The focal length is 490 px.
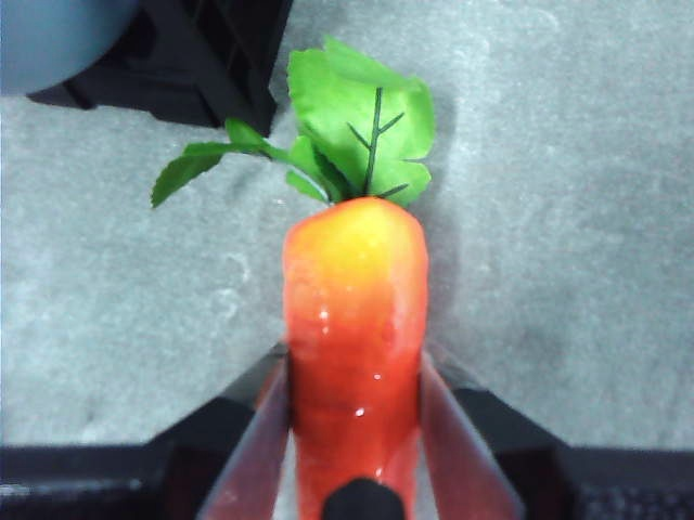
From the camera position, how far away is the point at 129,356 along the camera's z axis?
15.9 cm

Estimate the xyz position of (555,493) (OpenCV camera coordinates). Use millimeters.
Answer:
(28, 33, 69)

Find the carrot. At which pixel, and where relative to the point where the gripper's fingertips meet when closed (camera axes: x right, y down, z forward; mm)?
(356, 314), offset (0, -13, -22)

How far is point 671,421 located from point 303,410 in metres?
0.100

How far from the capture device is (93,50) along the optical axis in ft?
0.450

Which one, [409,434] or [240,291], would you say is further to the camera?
[240,291]

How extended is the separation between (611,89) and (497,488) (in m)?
0.134

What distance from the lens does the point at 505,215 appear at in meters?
0.152

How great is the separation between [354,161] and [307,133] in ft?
0.050

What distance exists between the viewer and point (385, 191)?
0.138 metres

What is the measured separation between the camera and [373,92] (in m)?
0.134

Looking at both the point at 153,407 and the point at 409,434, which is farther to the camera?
the point at 153,407

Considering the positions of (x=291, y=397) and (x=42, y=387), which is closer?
(x=291, y=397)

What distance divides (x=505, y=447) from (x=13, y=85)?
145 mm

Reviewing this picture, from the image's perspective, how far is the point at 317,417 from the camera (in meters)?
0.113

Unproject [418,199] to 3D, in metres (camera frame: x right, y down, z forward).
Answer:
(0.020, -0.019, 0.158)

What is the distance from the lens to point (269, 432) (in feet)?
0.336

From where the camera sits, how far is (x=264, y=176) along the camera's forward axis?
0.168 metres
